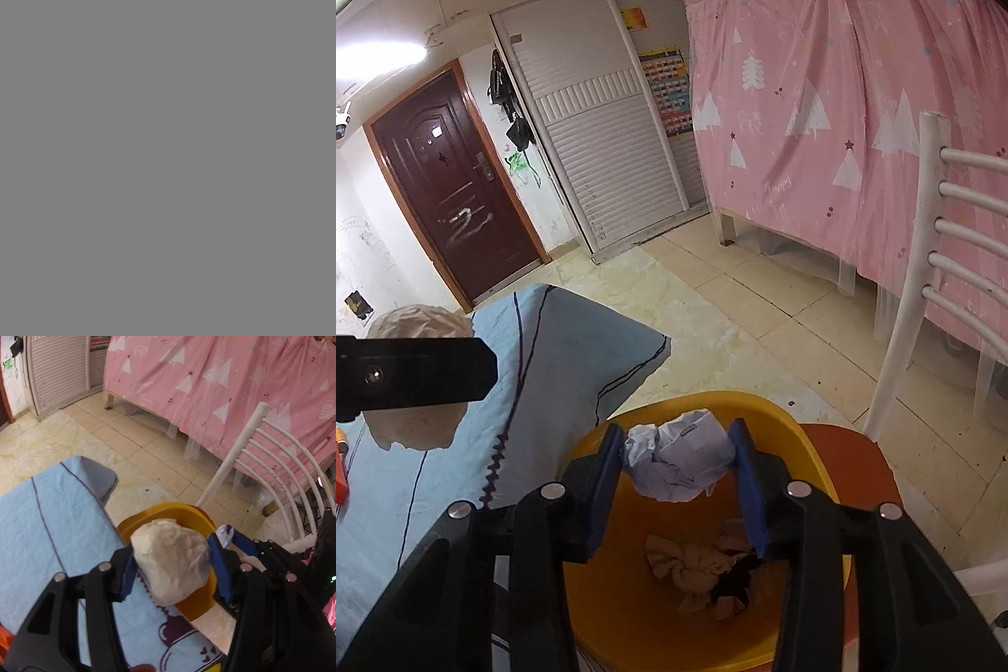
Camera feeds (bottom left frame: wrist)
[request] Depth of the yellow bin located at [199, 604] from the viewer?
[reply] 26.2 cm.
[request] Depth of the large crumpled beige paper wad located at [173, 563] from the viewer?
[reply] 8.6 cm.
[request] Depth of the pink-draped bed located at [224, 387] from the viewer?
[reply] 77.8 cm.
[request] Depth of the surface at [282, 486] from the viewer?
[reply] 32.4 cm.
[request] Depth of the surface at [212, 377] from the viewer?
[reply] 77.7 cm.
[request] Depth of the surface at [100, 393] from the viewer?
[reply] 165.2 cm.
